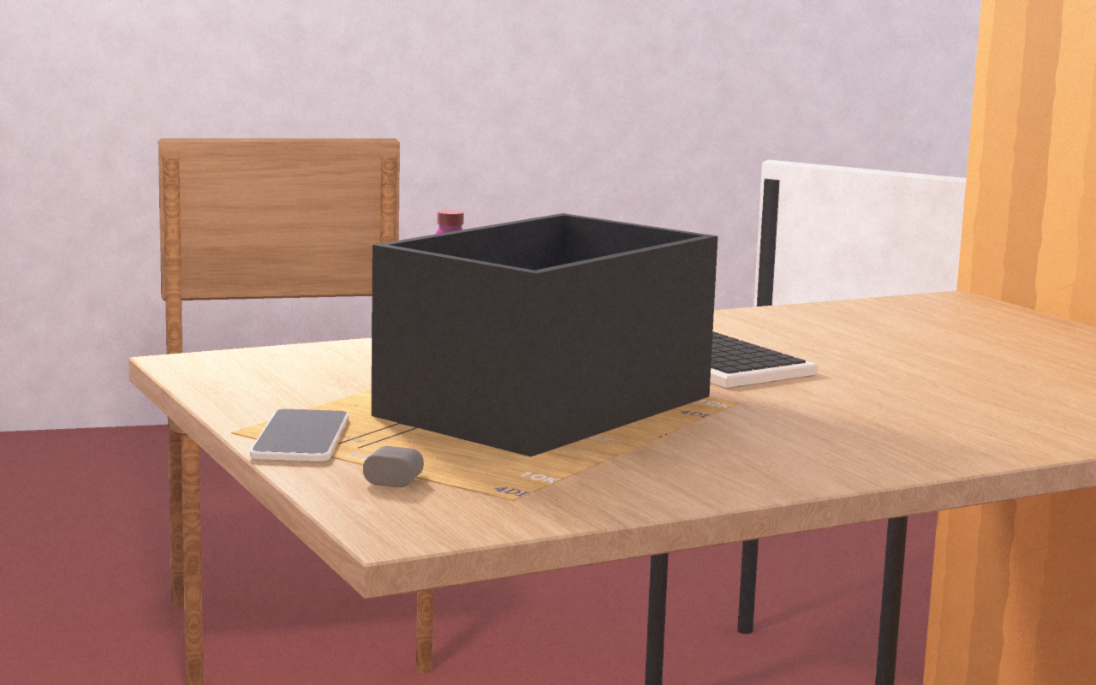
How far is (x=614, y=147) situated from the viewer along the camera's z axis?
4.45m

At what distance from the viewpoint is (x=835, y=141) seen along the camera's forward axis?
15.140 ft

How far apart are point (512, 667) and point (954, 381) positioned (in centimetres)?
124.7

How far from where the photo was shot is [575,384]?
5.262 feet

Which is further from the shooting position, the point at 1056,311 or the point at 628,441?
the point at 1056,311

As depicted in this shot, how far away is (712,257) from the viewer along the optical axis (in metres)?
1.76

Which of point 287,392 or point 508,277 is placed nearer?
point 508,277

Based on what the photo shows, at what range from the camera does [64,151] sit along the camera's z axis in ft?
13.42

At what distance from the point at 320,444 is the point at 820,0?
3.25 metres

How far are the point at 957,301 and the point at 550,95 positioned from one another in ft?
7.16

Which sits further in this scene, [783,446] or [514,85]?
[514,85]

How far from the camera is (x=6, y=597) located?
10.357ft

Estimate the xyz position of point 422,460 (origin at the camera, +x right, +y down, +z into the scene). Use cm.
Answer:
(-10.9, 10.2, 148.9)

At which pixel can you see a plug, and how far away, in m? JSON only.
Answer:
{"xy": [393, 466], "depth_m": 1.464}

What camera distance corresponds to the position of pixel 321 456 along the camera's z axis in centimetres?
152.8

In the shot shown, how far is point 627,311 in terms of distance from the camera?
5.418 ft

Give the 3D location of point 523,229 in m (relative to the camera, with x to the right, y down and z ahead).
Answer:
(-0.026, -0.119, 1.812)

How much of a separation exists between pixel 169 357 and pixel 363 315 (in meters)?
2.48
